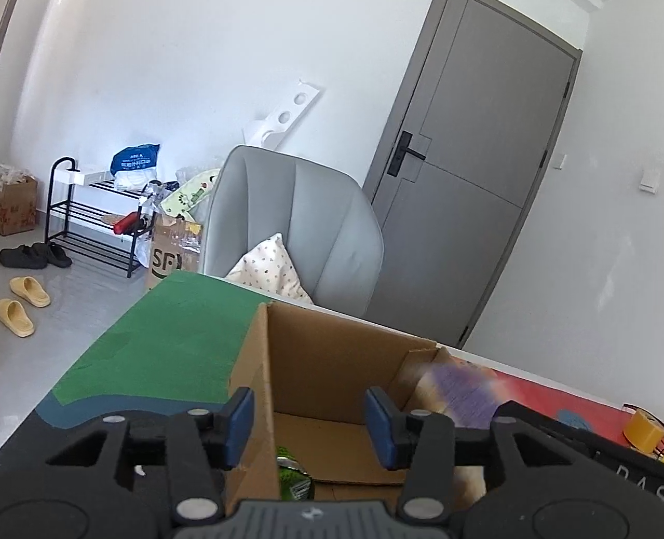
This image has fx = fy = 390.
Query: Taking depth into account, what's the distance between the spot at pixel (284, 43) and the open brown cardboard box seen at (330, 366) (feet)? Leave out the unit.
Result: 5.9
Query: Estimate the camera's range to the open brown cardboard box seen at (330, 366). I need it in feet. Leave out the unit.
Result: 0.9
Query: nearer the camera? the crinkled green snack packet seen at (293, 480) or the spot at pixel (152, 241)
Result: crinkled green snack packet seen at (293, 480)
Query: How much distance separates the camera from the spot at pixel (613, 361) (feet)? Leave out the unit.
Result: 3.2
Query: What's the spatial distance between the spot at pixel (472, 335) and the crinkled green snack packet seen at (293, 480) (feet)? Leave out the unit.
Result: 6.6
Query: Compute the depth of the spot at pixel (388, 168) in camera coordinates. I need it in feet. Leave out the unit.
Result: 5.9
